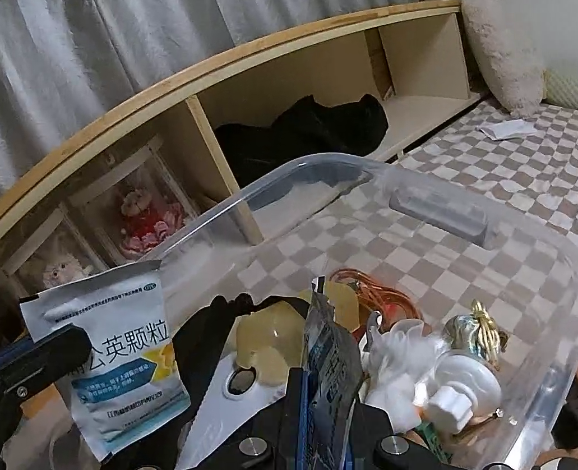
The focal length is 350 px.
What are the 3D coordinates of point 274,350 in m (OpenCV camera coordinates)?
(-0.011, 0.081, 0.234)

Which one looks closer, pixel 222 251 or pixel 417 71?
pixel 222 251

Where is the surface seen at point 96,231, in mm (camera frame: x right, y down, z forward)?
(-289, -15, 465)

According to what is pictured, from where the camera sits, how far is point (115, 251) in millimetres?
490

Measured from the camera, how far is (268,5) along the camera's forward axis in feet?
2.359

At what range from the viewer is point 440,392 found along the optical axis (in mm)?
179

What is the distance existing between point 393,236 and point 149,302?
1.327 feet

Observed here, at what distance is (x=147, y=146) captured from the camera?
17.97 inches

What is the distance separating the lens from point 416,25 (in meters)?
0.752

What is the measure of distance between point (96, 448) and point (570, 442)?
14.72 inches

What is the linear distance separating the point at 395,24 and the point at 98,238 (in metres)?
0.878

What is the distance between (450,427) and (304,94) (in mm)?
774

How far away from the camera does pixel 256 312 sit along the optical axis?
250 millimetres

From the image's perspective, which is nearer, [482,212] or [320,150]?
[482,212]

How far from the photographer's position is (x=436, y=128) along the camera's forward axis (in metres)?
0.736

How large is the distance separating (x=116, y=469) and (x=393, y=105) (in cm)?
97.1

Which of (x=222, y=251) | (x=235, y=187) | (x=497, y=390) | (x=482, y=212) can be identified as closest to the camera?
(x=497, y=390)

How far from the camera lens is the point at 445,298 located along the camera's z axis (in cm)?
38.9

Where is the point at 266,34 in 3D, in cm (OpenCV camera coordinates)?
(-6.4, -49.7, 75.1)

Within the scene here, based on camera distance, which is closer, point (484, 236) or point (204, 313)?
point (484, 236)

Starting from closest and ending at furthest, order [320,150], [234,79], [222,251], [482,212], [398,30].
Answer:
[482,212]
[222,251]
[320,150]
[234,79]
[398,30]

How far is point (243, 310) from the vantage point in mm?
273

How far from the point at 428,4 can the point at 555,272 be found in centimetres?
70.8
